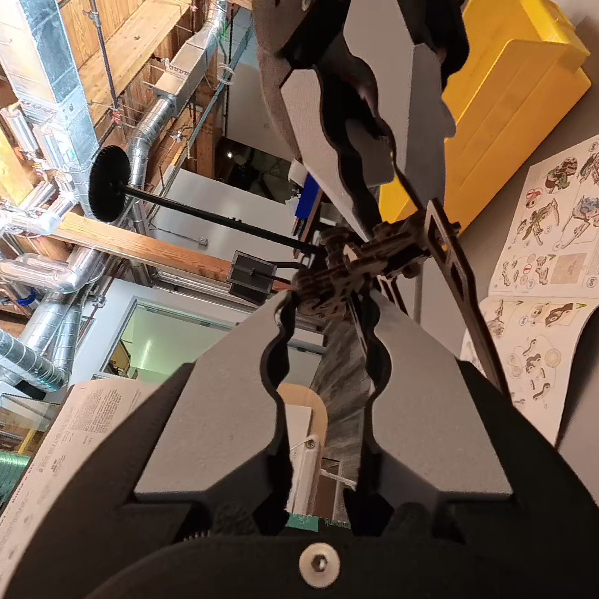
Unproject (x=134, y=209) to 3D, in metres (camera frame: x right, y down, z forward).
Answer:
(-1.674, -0.901, 3.858)

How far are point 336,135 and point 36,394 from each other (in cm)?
385.9

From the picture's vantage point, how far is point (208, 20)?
5.365 metres

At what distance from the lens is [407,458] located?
0.065 meters

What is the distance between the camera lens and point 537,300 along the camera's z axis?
0.985ft

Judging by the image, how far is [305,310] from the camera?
0.450ft

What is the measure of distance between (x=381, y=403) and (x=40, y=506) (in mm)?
543

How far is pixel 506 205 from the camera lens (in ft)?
1.324

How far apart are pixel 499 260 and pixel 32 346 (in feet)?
11.942

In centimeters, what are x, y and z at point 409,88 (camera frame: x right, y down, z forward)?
(4.2, -7.9, 13.3)

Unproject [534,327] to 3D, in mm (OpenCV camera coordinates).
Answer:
(206, 26, 283)

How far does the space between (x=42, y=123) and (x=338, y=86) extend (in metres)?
3.098

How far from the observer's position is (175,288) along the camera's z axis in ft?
16.542

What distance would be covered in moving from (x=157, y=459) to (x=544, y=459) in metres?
0.077

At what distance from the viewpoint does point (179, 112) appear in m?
4.765

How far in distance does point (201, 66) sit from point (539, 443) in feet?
20.112

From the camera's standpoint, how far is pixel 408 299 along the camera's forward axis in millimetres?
602

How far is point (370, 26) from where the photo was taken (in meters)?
0.144
